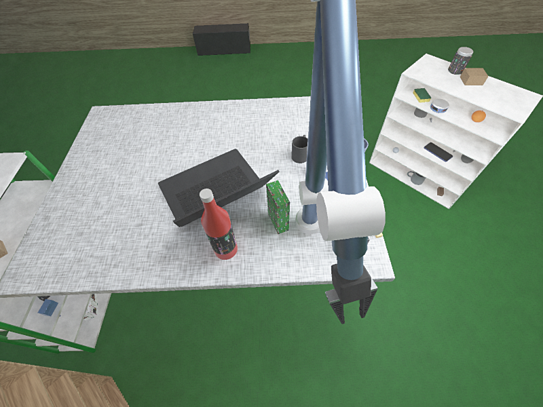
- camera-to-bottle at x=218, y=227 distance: 750 mm
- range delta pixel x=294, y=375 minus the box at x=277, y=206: 495 mm
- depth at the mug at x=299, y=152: 1085 mm
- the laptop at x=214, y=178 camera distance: 1085 mm
